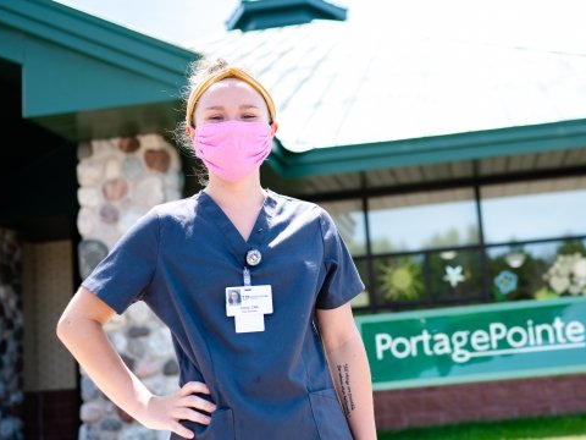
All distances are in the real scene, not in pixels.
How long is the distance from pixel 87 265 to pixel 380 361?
2483 millimetres

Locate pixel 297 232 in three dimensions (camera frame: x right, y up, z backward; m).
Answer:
(0.01, -0.03, -1.74)

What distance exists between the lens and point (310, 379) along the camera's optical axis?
168 centimetres

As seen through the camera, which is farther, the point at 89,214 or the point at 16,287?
the point at 16,287

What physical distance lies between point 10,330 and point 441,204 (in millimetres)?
5308

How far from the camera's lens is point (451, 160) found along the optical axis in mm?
7567

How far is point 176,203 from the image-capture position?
179 centimetres

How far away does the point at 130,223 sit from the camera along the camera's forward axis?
21.9 feet

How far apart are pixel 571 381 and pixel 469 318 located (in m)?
3.85

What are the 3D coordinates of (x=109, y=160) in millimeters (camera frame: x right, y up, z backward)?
(-1437, 465, -6840)

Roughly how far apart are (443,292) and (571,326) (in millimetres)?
3970

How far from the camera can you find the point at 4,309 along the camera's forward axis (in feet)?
34.0

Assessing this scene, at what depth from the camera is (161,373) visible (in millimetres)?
6422

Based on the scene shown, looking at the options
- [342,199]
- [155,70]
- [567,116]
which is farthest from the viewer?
[342,199]

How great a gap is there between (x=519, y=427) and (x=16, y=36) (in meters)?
5.36

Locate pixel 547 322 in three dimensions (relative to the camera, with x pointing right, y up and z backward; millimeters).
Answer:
(1592, -639, -5237)

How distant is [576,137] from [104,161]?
4021 mm

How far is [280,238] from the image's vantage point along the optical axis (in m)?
1.72

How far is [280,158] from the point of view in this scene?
7.46 m

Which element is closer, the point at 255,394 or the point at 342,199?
the point at 255,394

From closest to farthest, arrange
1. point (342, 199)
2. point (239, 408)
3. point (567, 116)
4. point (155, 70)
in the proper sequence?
point (239, 408) < point (155, 70) < point (567, 116) < point (342, 199)

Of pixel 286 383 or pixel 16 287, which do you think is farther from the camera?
pixel 16 287

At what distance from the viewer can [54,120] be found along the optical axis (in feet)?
21.2
